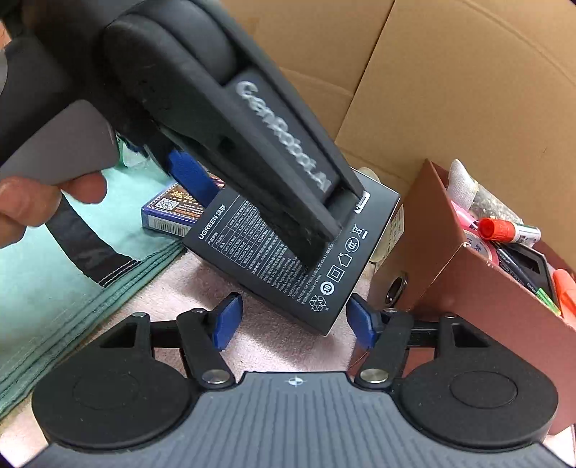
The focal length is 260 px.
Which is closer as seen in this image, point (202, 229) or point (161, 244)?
point (202, 229)

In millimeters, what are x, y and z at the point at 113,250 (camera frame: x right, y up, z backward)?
(-130, -12, -170)

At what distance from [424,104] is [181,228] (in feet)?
0.858

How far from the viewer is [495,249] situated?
163 mm

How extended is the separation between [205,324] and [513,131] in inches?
13.09

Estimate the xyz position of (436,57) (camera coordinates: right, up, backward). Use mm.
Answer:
(150, 185, -209)

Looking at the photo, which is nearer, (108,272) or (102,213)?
(108,272)

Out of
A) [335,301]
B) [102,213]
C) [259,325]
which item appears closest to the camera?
[335,301]

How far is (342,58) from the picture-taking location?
245 mm

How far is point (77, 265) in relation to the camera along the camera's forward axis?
0.474ft

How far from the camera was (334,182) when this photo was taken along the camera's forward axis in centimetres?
9.9

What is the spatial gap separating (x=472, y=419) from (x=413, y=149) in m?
0.277

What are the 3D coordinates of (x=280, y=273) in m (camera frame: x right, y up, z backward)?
(-0.006, -0.021, -0.146)

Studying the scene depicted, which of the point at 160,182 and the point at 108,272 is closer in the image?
the point at 108,272

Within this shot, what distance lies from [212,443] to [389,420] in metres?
0.034

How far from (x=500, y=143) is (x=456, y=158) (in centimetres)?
5.9

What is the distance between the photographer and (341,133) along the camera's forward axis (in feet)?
0.927

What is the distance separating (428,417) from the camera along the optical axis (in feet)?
0.133

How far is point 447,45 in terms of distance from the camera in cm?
19.8

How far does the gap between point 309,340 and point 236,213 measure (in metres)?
0.094

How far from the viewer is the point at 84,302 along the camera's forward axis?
0.126 meters

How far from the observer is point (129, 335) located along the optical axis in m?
0.074

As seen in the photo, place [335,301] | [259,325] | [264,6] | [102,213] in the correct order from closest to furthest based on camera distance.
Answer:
[335,301], [259,325], [102,213], [264,6]
